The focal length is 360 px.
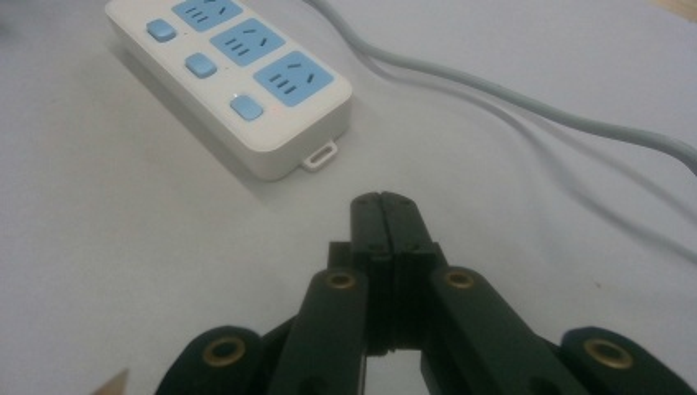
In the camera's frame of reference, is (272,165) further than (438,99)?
No

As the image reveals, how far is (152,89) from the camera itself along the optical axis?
23.0cm

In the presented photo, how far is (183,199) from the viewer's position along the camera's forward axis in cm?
19.2

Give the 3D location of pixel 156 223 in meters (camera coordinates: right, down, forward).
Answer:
(-0.099, 0.013, 0.185)

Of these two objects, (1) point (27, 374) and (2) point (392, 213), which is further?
(1) point (27, 374)

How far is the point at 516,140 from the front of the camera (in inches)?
8.87

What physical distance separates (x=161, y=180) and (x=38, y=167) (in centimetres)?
6.9

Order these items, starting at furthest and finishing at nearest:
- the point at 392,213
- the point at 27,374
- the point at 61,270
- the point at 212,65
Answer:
the point at 212,65
the point at 61,270
the point at 27,374
the point at 392,213

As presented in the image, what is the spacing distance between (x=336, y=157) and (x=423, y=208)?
0.192 ft

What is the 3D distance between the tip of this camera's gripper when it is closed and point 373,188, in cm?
9.1

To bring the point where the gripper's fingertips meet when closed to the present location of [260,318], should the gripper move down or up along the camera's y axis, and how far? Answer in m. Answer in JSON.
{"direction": "down", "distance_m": 0.049}

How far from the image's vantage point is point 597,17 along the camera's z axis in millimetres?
296

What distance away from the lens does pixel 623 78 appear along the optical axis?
0.261m

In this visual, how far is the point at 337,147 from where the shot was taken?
0.706 feet

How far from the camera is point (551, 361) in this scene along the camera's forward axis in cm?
5.2

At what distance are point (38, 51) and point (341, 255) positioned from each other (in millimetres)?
281

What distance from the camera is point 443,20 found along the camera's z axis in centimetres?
28.3

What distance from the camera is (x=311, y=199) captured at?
0.646 feet

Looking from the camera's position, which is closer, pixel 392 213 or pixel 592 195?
pixel 392 213

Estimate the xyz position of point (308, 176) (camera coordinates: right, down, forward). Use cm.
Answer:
(-2.3, -1.2, 20.4)

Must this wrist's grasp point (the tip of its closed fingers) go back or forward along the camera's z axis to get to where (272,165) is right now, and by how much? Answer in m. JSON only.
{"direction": "forward", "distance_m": 0.075}

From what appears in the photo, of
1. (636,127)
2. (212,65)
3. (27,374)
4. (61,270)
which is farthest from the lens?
(636,127)

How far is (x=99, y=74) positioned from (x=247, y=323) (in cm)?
19.5

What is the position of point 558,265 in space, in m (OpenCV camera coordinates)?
(0.110, 0.036, 0.185)

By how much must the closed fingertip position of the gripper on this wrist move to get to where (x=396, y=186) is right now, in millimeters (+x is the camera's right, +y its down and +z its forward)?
(19, -12, 92)

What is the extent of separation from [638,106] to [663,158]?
4.7 centimetres

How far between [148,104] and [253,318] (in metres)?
0.153
